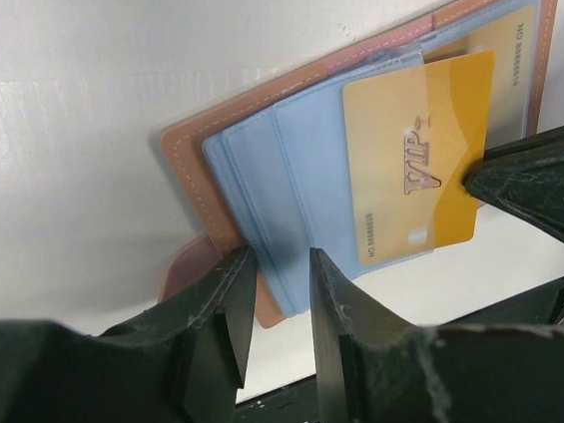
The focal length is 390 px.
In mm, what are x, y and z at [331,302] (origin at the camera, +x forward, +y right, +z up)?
(89, 11, -21)

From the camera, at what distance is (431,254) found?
0.686 feet

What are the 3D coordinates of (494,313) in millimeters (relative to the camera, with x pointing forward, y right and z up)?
(280, 156, -75)

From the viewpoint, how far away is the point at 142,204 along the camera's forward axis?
0.128m

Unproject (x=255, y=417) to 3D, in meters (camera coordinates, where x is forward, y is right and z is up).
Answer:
(0.220, -0.015, -0.116)

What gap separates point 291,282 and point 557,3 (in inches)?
6.25

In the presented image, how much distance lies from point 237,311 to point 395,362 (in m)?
0.076

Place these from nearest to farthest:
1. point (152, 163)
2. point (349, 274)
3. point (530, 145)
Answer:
point (152, 163), point (530, 145), point (349, 274)

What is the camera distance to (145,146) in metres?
0.119

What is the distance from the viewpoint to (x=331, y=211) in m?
0.153

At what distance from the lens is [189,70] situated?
0.113 meters

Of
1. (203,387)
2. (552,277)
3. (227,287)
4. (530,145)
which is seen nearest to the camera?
(203,387)

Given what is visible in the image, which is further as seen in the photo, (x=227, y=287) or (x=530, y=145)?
(x=530, y=145)

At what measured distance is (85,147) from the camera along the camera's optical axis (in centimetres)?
11.2

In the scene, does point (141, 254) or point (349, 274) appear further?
point (349, 274)

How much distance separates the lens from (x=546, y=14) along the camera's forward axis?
0.153 meters

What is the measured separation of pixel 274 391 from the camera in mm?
215

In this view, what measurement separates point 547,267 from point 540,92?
0.159 metres

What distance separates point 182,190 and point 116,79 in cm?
4.0

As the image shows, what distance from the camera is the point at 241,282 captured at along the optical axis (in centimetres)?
11.4

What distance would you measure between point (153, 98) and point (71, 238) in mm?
52

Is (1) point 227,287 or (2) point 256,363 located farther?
(2) point 256,363

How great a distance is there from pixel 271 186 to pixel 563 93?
0.516ft
